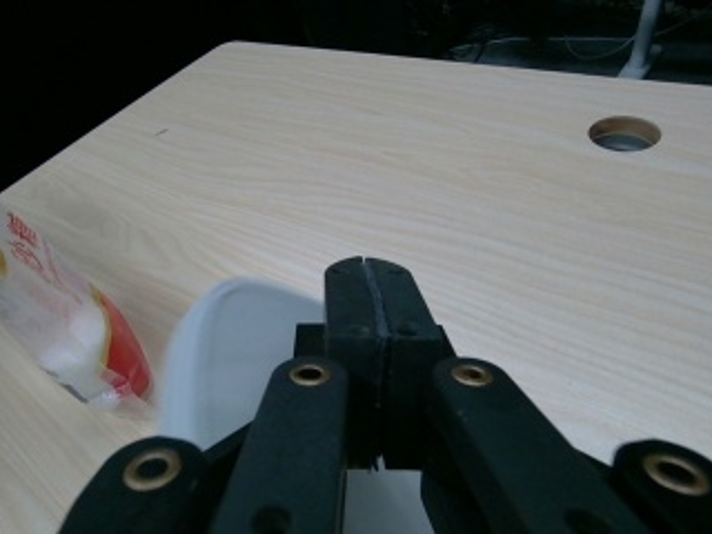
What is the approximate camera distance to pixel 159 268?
38.0 cm

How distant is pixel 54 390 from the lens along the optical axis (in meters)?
0.31

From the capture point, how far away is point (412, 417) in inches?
3.20

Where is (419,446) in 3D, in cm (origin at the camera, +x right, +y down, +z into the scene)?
(1.1, 3.0, 8.2)

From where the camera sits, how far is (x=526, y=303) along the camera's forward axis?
30.1 cm

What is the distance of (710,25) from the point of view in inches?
63.42

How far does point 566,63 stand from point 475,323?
1.62m

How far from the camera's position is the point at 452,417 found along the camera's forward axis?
0.07 meters

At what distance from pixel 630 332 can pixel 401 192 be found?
0.19 meters

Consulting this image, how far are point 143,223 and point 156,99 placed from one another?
0.26 meters

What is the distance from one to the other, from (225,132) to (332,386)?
1.593 feet

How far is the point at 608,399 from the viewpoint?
254 mm

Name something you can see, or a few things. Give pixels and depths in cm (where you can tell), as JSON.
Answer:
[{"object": "pouch", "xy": [38, 290], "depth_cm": 23.5}, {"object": "raised white flip lid", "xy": [223, 357]}]

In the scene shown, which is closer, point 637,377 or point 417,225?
point 637,377

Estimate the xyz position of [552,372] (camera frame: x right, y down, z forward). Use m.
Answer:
(0.106, 0.057, 0.269)

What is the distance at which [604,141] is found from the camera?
39.7 centimetres

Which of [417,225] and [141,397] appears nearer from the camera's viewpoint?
[141,397]

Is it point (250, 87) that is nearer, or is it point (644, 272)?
point (644, 272)
